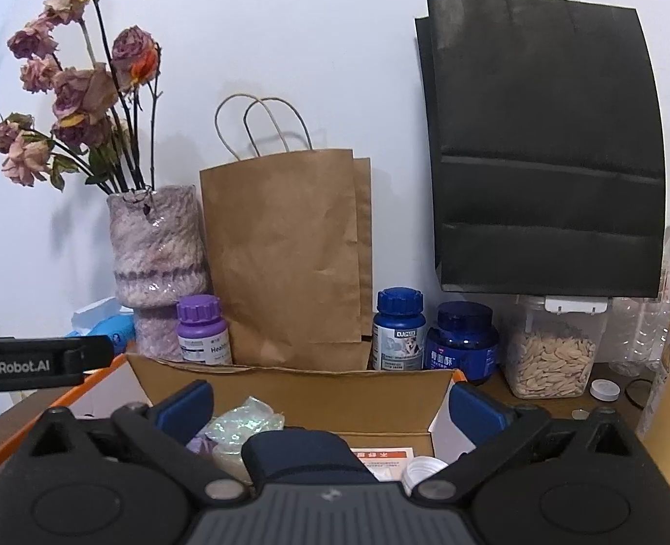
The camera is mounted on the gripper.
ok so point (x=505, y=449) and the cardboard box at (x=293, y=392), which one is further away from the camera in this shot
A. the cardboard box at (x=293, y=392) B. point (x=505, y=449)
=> A
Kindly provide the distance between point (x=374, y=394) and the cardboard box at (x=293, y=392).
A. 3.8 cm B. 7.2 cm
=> B
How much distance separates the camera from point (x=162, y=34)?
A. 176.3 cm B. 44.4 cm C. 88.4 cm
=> B
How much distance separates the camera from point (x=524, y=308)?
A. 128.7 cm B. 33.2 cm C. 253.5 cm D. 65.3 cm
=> B
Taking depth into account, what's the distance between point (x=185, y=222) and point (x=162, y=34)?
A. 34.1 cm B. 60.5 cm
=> A
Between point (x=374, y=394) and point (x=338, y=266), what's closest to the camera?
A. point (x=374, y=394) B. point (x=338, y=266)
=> A
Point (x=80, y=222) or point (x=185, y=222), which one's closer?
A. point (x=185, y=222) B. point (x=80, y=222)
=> A
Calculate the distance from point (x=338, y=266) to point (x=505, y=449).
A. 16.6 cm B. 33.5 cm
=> B
